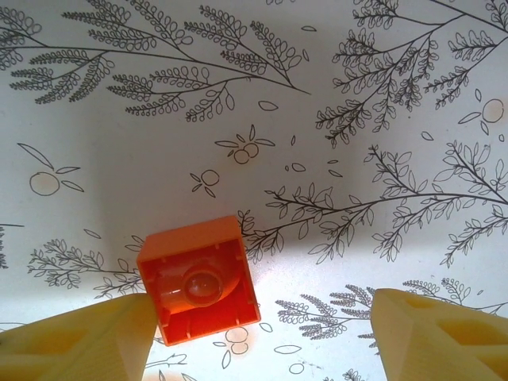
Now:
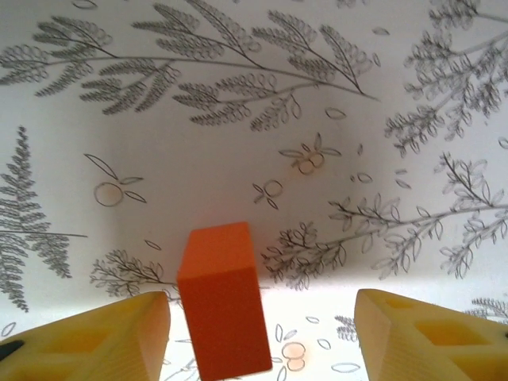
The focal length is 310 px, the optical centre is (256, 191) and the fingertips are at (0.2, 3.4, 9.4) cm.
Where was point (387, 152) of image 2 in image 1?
[319, 142]
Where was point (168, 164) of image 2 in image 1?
[105, 154]
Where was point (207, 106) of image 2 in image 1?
[142, 97]
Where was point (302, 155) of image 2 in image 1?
[237, 146]
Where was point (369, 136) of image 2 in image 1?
[301, 128]
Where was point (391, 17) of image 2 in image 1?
[318, 16]
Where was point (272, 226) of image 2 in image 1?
[210, 214]
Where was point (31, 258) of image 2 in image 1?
out of view
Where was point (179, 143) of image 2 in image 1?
[115, 133]
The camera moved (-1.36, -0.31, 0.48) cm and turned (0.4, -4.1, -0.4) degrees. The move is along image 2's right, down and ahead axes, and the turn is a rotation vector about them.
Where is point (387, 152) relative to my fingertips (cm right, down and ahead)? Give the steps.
Match in image 1: (319, 142)
Lens distortion: small
Without the rotation = (319, 142) rotated by (-0.4, 4.1, 0.4) degrees = (343, 144)
Shift in x = 343 − 387 = -44 px
Pixels from centre = 343 − 256 = 87 px
Depth = (focal length × move right − pixels from centre × move ahead) / shift = (310 × (-1.36) − 87 × 0.48) / (-44) = (-421.6 − 41.76) / (-44) = -463.36 / (-44) = 10.5 cm
Right of the camera = (x − centre x) × depth / focal length = (387 − 256) × 10.5 / 310 = 4.4 cm
Down from the camera = (y − centre y) × depth / focal length = (152 − 191) × 10.5 / 310 = -1.3 cm
Offset = (right, down, depth) − fingertips = (4.4, -1.3, 10.5) − (0.2, 3.4, 9.4) = (4.2, -4.7, 1.1) cm
Between the fingers? no
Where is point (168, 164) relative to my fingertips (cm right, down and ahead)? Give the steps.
Match in image 1: (105, 154)
Lens distortion: small
Without the rotation = (105, 154) rotated by (-0.4, 4.1, 0.4) degrees = (132, 156)
Shift in x = 132 − 168 = -36 px
Pixels from centre = 132 − 256 = -124 px
Depth = (focal length × move right − pixels from centre × move ahead) / shift = (310 × (-1.36) − (-124) × 0.48) / (-36) = (-421.6 − (-59.52)) / (-36) = -362.08 / (-36) = 10.1 cm
Right of the camera = (x − centre x) × depth / focal length = (168 − 256) × 10.1 / 310 = -2.9 cm
Down from the camera = (y − centre y) × depth / focal length = (164 − 191) × 10.1 / 310 = -0.9 cm
Offset = (right, down, depth) − fingertips = (-2.9, -0.9, 10.1) − (0.2, 3.4, 9.4) = (-3.1, -4.3, 0.7) cm
Between the fingers? no
